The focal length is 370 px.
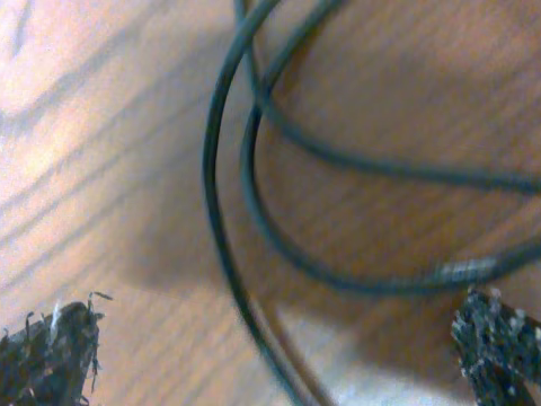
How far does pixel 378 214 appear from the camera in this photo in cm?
10.5

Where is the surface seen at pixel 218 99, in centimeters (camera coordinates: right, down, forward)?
(-1.8, -3.4, 12.2)

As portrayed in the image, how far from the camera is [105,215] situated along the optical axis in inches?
5.36

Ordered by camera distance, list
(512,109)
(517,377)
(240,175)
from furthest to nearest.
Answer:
1. (240,175)
2. (512,109)
3. (517,377)

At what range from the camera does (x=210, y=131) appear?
4.79 inches

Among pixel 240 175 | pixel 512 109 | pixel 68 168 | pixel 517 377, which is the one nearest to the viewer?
pixel 517 377

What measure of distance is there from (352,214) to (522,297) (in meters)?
0.048

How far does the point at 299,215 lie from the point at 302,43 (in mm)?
54

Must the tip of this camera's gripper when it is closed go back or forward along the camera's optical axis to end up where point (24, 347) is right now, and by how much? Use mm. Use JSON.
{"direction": "back", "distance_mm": 22}

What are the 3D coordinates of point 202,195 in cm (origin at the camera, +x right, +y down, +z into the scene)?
(-2.3, -0.2, 12.3)

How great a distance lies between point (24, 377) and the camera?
2.78 inches

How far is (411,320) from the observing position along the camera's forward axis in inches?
4.01

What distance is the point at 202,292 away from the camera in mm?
123

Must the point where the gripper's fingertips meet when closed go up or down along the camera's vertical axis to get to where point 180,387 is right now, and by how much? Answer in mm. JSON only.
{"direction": "down", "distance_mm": 29}

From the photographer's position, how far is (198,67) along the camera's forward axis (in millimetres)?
125

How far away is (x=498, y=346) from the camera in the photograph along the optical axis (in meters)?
0.075

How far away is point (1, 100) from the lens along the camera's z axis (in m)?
0.155

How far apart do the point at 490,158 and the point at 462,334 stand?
46 millimetres

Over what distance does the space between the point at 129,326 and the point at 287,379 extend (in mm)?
61

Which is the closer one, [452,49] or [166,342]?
[452,49]

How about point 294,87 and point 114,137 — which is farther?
point 114,137

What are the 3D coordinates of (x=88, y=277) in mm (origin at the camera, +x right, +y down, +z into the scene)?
(-69, 29, 138)

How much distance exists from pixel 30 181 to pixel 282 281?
113 millimetres

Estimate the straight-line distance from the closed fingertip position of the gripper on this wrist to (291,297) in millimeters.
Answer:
20

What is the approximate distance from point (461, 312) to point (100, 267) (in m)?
0.120

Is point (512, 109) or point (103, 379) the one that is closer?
point (512, 109)

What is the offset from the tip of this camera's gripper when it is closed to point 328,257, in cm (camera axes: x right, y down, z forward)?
(1.9, -1.8, 1.5)
